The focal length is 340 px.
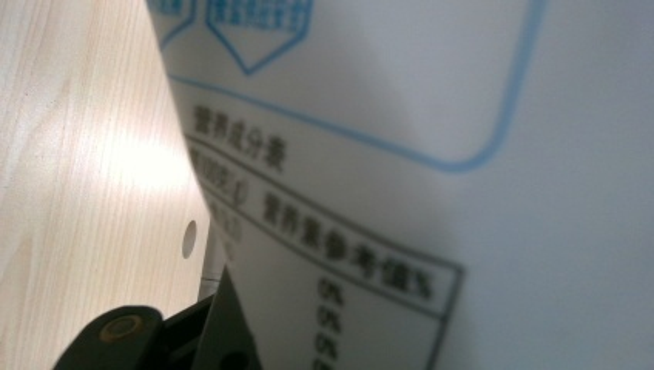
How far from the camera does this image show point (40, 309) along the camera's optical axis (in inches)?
7.23

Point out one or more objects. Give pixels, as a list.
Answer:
- printed carton wall (463, 154)

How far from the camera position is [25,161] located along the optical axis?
0.16 metres

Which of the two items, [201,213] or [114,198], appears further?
[201,213]

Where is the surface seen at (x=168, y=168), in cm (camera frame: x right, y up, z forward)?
(-15.7, 1.6, 33.4)

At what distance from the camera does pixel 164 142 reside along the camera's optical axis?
316 millimetres

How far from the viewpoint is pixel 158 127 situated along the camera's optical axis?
0.30 meters

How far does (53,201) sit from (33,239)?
22 mm

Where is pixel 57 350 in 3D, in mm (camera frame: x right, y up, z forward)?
(-163, -101, 202)

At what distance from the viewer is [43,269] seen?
18.3 centimetres

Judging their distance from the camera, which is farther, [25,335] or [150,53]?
[150,53]

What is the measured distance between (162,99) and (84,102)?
106 millimetres

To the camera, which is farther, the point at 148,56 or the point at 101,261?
the point at 148,56

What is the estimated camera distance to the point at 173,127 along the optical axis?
1.091 ft

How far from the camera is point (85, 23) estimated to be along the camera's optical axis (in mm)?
192

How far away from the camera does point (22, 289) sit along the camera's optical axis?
170 millimetres

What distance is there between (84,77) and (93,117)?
0.081ft

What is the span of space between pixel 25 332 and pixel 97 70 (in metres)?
0.15
